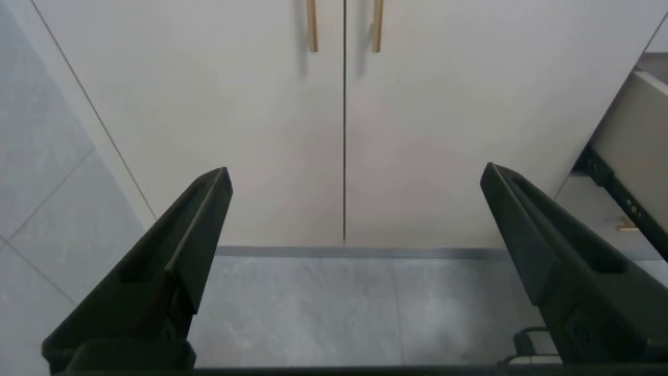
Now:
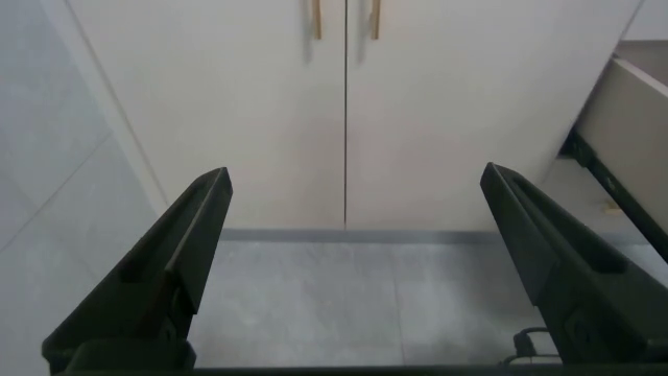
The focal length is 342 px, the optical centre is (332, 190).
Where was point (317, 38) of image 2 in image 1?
[314, 50]
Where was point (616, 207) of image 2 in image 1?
[632, 226]
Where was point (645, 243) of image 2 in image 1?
[659, 259]
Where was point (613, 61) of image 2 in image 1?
[634, 73]
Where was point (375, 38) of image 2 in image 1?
[376, 50]
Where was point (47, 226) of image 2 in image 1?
[20, 254]
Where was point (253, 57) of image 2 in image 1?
[244, 70]
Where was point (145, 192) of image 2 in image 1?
[133, 208]
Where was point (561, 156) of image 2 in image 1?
[575, 172]
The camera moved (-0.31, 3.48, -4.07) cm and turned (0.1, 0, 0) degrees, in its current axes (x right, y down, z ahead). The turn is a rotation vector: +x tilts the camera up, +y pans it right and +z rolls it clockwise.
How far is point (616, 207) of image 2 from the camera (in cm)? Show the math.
Match in image 1: (632, 226)
Lens distortion: too large to triangulate
Depth by eye ≈ 77.1 cm
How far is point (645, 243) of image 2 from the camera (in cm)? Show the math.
Match in image 1: (659, 259)
Lens distortion: too large to triangulate
Depth by eye ≈ 91.4 cm
